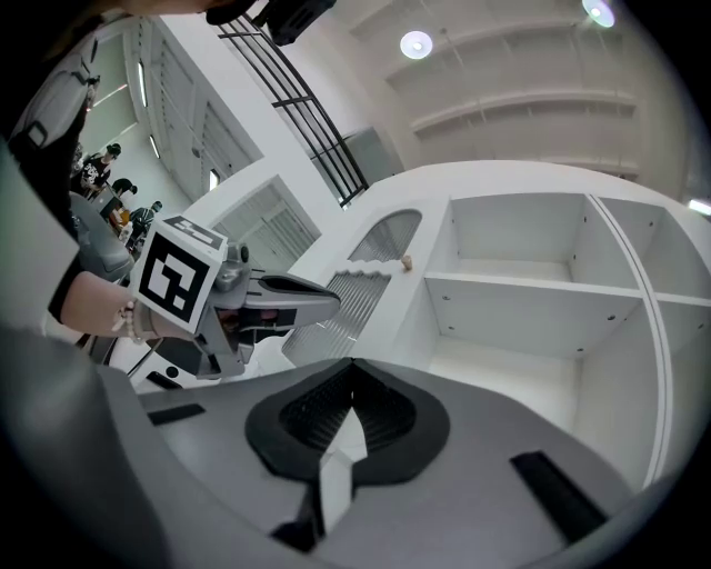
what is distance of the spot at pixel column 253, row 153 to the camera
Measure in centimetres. Somewhere near 129.0 centimeters.
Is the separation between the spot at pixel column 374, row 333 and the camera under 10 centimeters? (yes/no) No
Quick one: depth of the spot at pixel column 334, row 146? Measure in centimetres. 206.1 centimeters from the camera.
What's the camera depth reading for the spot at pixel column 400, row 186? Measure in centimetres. It's 165.2 centimeters away.
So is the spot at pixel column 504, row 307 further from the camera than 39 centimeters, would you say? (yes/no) No
